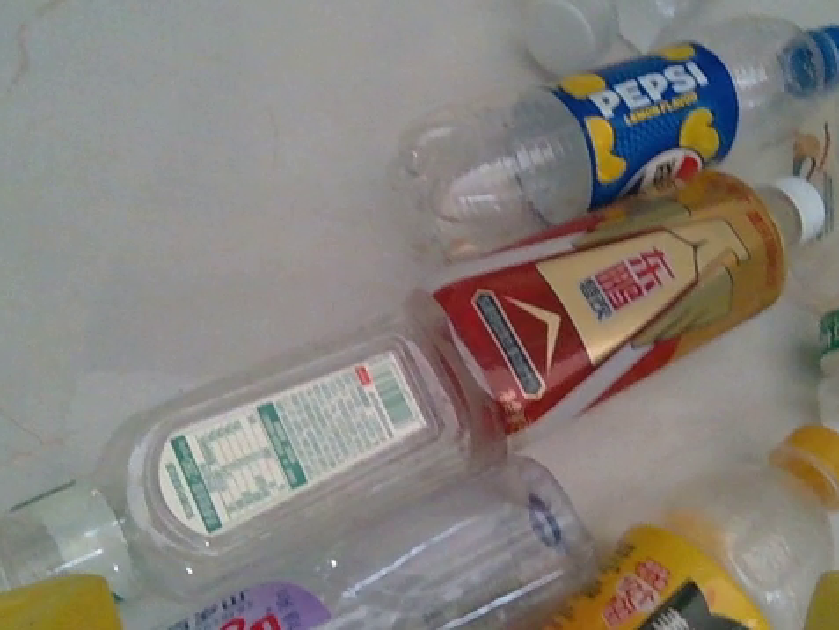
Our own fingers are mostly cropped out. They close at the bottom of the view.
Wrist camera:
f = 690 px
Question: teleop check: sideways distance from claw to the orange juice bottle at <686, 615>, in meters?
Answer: Roughly 0.070 m right.

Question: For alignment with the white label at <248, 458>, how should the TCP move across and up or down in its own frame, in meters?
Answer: Shift 0.060 m left and 0.042 m down.

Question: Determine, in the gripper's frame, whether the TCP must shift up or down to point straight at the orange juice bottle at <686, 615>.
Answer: Go down.

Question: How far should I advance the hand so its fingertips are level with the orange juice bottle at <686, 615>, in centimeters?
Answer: 8.6 cm forward.

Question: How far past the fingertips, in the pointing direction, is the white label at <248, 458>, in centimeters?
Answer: 9.6 cm forward.

